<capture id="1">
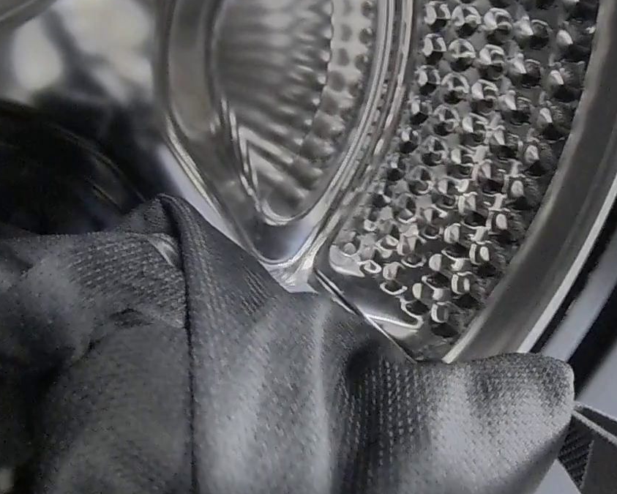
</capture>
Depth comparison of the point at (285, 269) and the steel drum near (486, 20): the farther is the point at (285, 269).
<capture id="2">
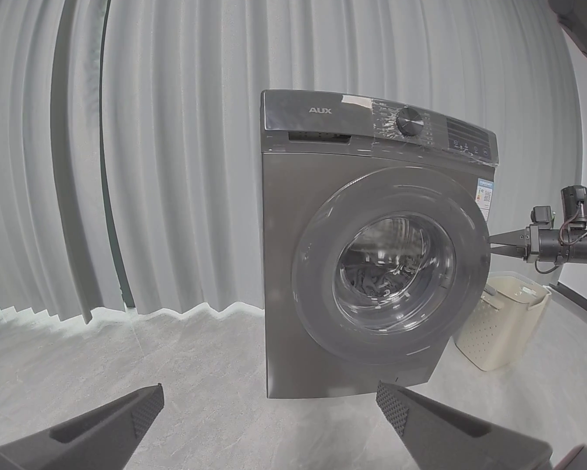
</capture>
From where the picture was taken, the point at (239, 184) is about 95 centimetres away.
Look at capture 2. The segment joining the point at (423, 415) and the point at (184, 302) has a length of 119 centimetres.
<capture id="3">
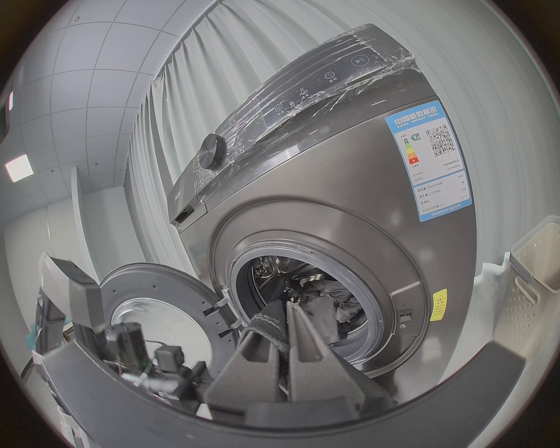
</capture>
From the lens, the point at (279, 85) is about 16 centimetres away.
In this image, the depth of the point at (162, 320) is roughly 28 centimetres.
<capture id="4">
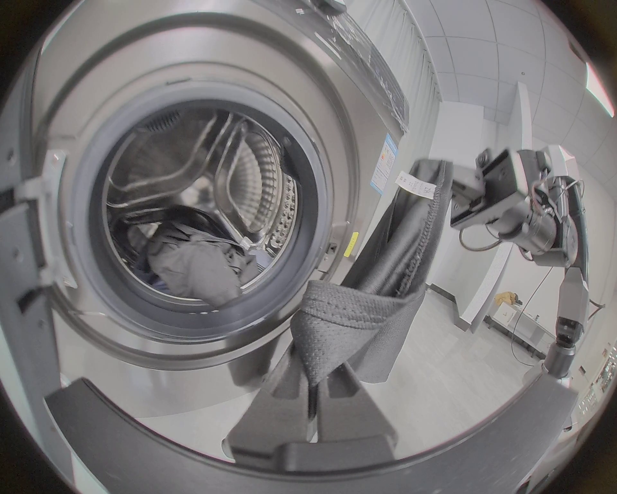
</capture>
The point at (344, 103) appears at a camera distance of 18 centimetres.
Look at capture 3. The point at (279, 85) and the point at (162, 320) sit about 54 centimetres from each other.
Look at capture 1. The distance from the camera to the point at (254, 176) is 29 centimetres.
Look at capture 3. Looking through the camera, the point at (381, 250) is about 16 centimetres away.
